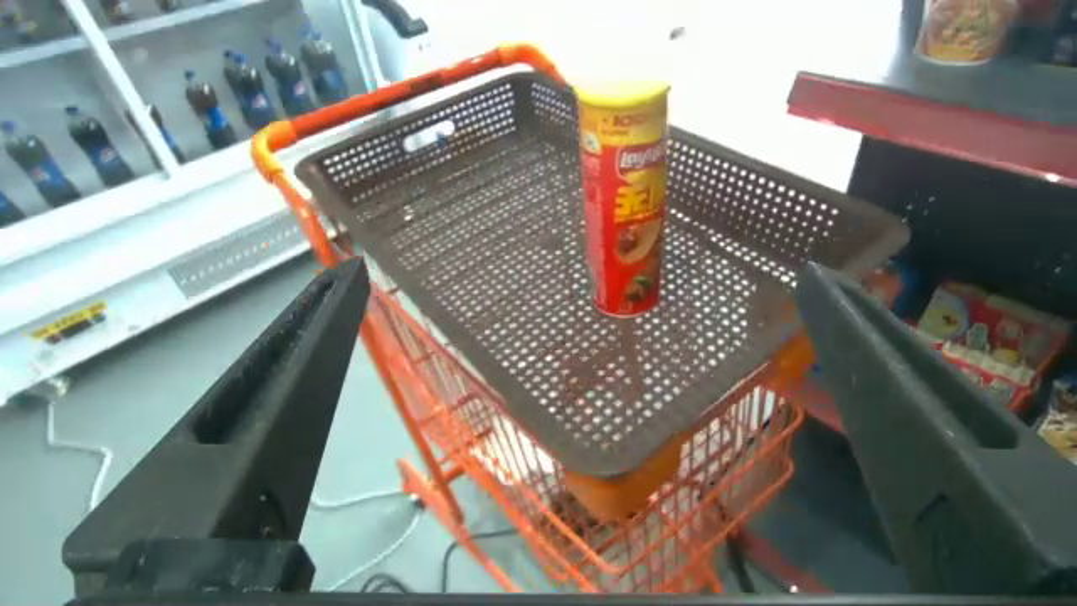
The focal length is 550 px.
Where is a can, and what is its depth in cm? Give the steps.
Location: (623, 201)
Edges: (584, 201), (665, 196)
Size in pixels = √((665 − 584)² + (201 − 196)²) = 81 px
Real size ≈ 6.2 cm
Depth = focal length × real size / size in pixels = 550 × 6.2 / 81 = 42.1 cm
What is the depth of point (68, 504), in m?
1.31
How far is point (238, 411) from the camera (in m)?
0.09
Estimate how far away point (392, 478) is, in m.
1.23
